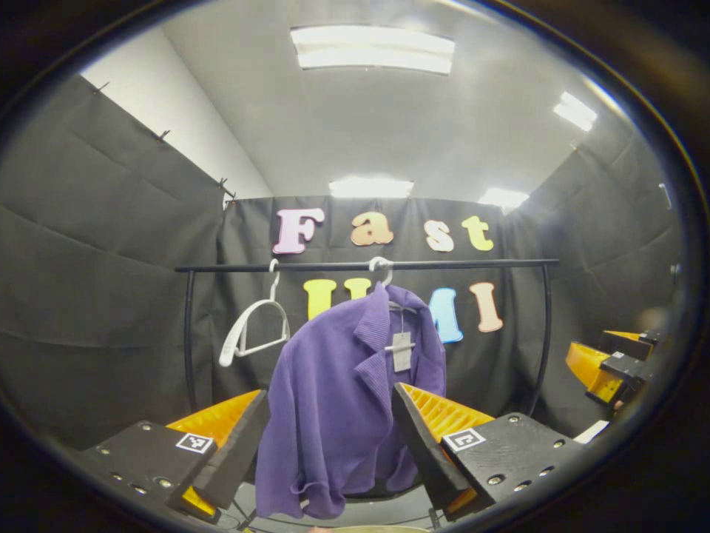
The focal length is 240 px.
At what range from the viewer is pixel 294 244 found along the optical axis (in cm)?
121.8

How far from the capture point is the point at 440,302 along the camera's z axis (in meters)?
1.01

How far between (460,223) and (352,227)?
61.9 centimetres

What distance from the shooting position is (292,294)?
113.1 cm

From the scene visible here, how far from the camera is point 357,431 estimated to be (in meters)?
0.30

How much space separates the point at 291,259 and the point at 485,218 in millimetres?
1154

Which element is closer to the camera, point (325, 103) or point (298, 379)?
point (298, 379)

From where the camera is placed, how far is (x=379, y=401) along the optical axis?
0.961ft

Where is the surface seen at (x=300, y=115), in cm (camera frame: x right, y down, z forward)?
(-46.1, -166.1, 180.8)

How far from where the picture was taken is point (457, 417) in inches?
3.45

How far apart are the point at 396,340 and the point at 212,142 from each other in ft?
6.92

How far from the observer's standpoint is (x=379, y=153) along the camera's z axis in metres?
2.42

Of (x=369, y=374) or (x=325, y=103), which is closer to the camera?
(x=369, y=374)

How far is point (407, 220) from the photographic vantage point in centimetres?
126.8

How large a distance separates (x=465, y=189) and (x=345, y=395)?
3295 millimetres

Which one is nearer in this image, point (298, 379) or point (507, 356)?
point (298, 379)

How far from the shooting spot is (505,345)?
85.2 centimetres

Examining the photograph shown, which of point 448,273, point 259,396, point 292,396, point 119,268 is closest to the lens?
point 259,396

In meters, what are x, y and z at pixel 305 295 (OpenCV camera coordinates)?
(-0.243, 0.163, 1.130)

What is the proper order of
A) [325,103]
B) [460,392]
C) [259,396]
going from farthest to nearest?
[325,103] → [460,392] → [259,396]

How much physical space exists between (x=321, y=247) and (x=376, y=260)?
81.1 cm

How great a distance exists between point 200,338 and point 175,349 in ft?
0.49

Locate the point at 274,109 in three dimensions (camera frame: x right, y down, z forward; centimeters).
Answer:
(-69.3, -170.2, 166.7)
